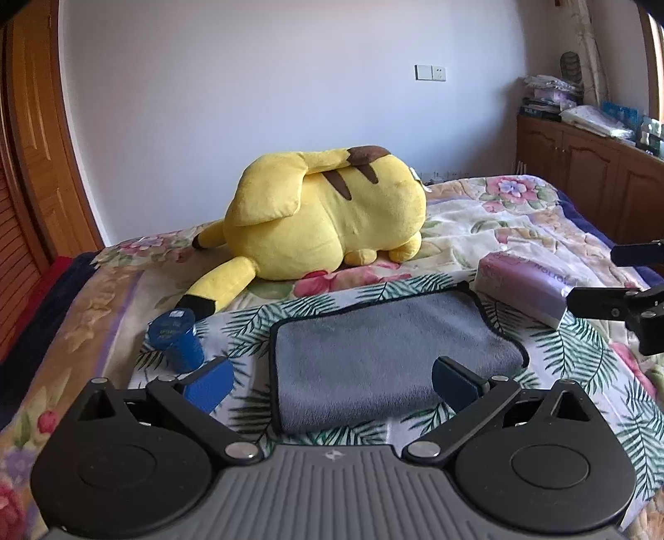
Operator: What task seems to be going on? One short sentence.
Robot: A gripper seems to be about to handle or arrange items on a bed.
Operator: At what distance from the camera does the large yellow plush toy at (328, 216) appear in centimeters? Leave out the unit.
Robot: 52.4
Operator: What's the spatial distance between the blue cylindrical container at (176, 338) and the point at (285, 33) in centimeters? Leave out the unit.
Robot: 141.5
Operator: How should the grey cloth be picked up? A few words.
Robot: Pinch an edge and lift gently.
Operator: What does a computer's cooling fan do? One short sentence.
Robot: It moves air to carry heat away from the components.
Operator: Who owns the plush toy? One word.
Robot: Unknown
